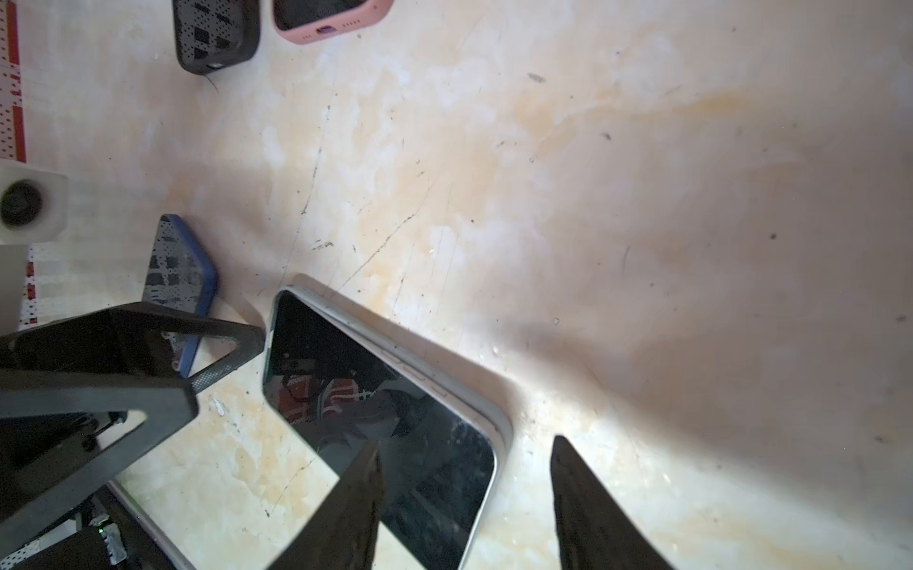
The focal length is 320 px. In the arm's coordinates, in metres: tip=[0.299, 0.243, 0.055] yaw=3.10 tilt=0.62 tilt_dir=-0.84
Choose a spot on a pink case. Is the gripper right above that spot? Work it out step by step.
Pink case: pixel (353, 22)
Spot straight below the gripper: (506, 402)
Error right in the picture ≈ -0.071 m
Error up in the picture ≈ 0.159 m
Picture right, in the arm's axes = (cos(yaw), sin(yaw)) = (cos(3.10), sin(3.10)) = (-0.999, 0.042)
Picture up, in the arm's axes = (-sin(yaw), cos(yaw)) = (-0.042, -0.999)
Move = error right × picture right + error up × picture up = -0.071 × (-0.999, 0.042) + 0.159 × (-0.042, -0.999) = (0.064, -0.162) m
Goal = tip + move = (0.299, 0.243) + (0.064, -0.162) = (0.363, 0.081) m
Length of the move = √(0.064² + (-0.162)²) = 0.174 m
Lined up (within 0.02 m)? 0.174 ≥ 0.02, so no
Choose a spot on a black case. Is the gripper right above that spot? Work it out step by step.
Black case: pixel (217, 26)
Spot straight below the gripper: (506, 402)
Error right in the picture ≈ -0.174 m
Error up in the picture ≈ 0.186 m
Picture right, in the arm's axes = (cos(yaw), sin(yaw)) = (cos(3.10), sin(3.10)) = (-0.999, 0.042)
Picture up, in the arm's axes = (-sin(yaw), cos(yaw)) = (-0.042, -0.999)
Move = error right × picture right + error up × picture up = -0.174 × (-0.999, 0.042) + 0.186 × (-0.042, -0.999) = (0.166, -0.193) m
Goal = tip + move = (0.299, 0.243) + (0.166, -0.193) = (0.465, 0.050) m
Length of the move = √(0.166² + (-0.193)²) = 0.255 m
Lined up (within 0.02 m)? 0.255 ≥ 0.02, so no
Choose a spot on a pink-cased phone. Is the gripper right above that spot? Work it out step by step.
Pink-cased phone: pixel (305, 20)
Spot straight below the gripper: (506, 402)
Error right in the picture ≈ -0.098 m
Error up in the picture ≈ 0.166 m
Picture right, in the arm's axes = (cos(yaw), sin(yaw)) = (cos(3.10), sin(3.10)) = (-0.999, 0.042)
Picture up, in the arm's axes = (-sin(yaw), cos(yaw)) = (-0.042, -0.999)
Move = error right × picture right + error up × picture up = -0.098 × (-0.999, 0.042) + 0.166 × (-0.042, -0.999) = (0.091, -0.170) m
Goal = tip + move = (0.299, 0.243) + (0.091, -0.170) = (0.390, 0.073) m
Length of the move = √(0.091² + (-0.170)²) = 0.193 m
Lined up (within 0.02 m)? 0.193 ≥ 0.02, so no
